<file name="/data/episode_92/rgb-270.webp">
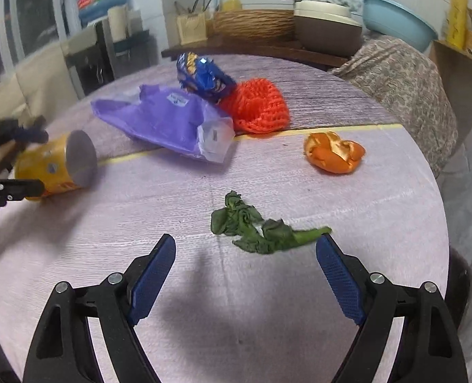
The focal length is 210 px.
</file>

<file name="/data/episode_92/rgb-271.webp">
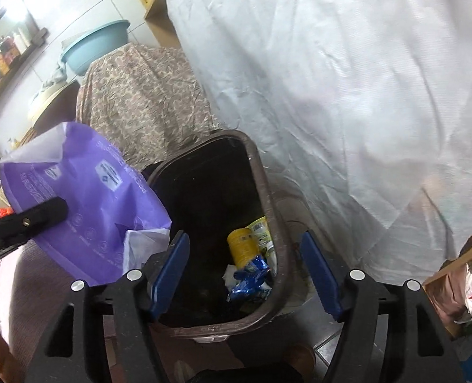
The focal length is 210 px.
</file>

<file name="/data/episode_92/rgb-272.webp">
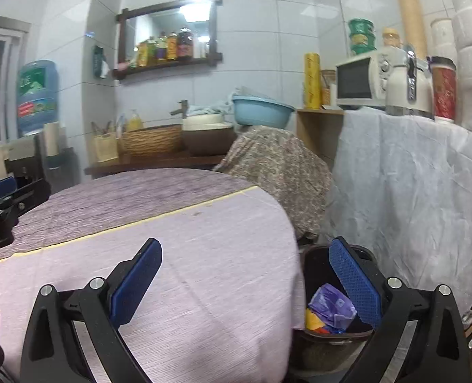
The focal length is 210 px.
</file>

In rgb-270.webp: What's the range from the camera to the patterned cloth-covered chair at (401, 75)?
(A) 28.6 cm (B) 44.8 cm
B
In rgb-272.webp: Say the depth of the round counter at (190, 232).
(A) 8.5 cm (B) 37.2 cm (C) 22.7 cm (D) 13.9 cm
B
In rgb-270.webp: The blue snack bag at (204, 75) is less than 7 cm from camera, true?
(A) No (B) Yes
A
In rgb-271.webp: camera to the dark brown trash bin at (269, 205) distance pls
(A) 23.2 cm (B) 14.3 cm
A
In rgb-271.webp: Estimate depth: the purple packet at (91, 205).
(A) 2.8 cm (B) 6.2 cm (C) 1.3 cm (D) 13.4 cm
D
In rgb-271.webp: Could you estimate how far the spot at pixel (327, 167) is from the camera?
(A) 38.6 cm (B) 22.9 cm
B
